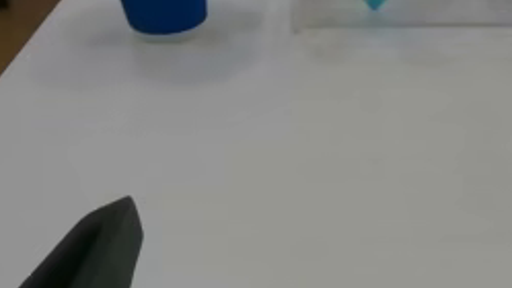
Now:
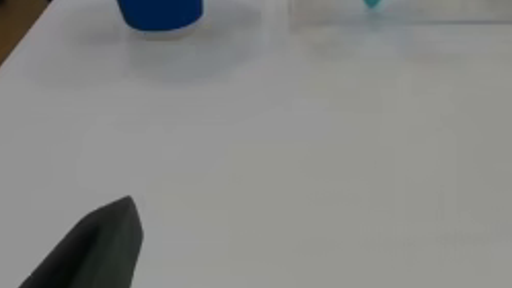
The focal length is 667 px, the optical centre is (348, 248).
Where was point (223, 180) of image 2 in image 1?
[225, 181]
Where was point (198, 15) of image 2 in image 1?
[202, 18]
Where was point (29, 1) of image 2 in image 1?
[34, 5]
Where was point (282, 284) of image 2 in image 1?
[284, 285]
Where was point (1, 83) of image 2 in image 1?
[5, 86]
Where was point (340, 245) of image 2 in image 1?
[341, 247]
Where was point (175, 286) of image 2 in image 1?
[178, 287]
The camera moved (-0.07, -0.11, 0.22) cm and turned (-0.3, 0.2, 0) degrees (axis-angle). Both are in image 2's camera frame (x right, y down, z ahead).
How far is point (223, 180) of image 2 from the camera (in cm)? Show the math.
Same point in image 1: (225, 181)
Lens distortion: small
With the camera's turn undone = (225, 181) rotated by (0.3, -0.2, 0) degrees = (223, 177)
Shift in y = 177 - 180 = -3 px, too small to triangulate
Estimated depth ≈ 36.7 cm
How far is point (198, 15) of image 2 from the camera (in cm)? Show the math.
Same point in image 1: (202, 18)
Lens distortion: small
With the camera's turn undone = (202, 18) rotated by (0.3, -0.2, 0) degrees = (199, 14)
Shift in x = 199 - 198 = 1 px, too small to triangulate
Estimated depth ≈ 49.9 cm
